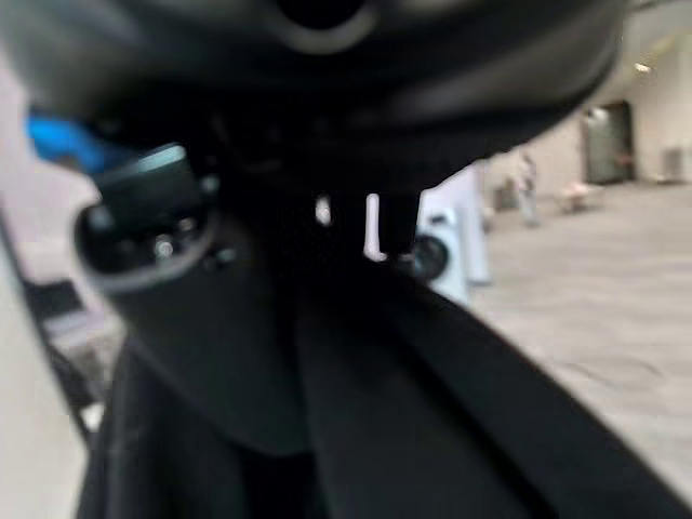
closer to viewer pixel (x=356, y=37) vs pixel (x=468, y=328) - pixel (x=356, y=37)
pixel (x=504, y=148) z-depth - 0.065 m
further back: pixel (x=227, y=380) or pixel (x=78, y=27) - pixel (x=227, y=380)
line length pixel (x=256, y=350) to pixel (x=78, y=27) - 0.058 m
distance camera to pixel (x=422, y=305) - 0.074 m
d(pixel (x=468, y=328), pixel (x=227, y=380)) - 0.053 m
